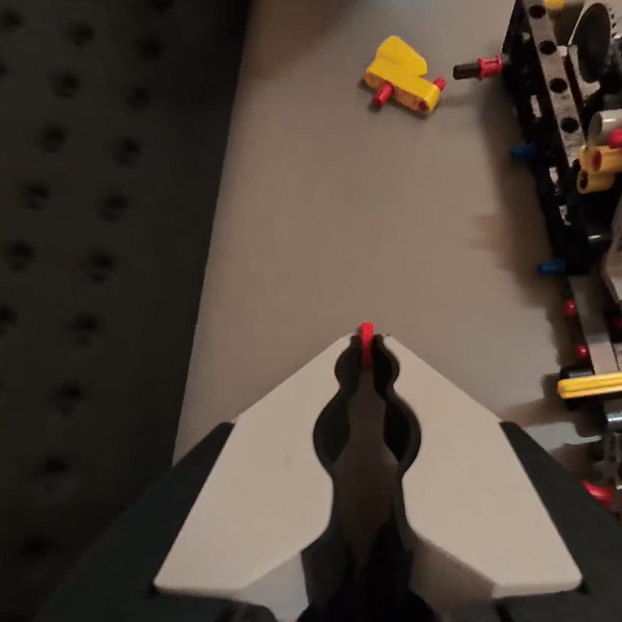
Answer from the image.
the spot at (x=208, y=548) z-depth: 6.7 centimeters
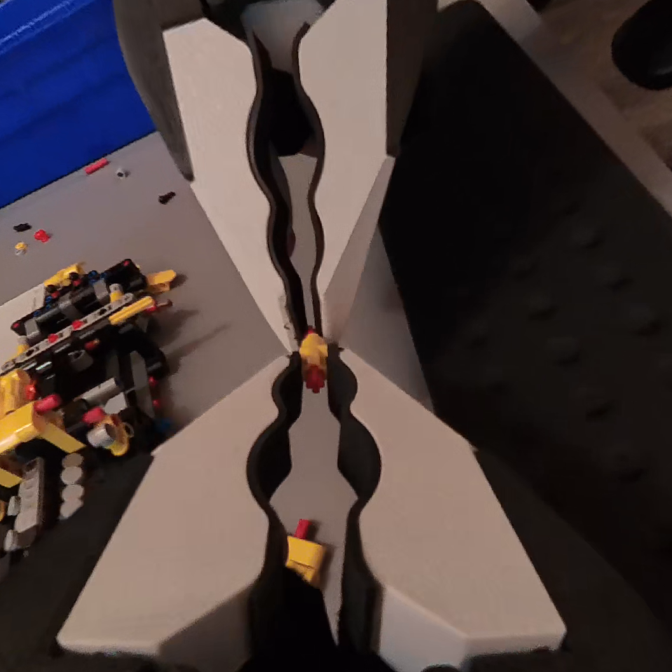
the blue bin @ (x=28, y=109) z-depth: 45.1 centimeters
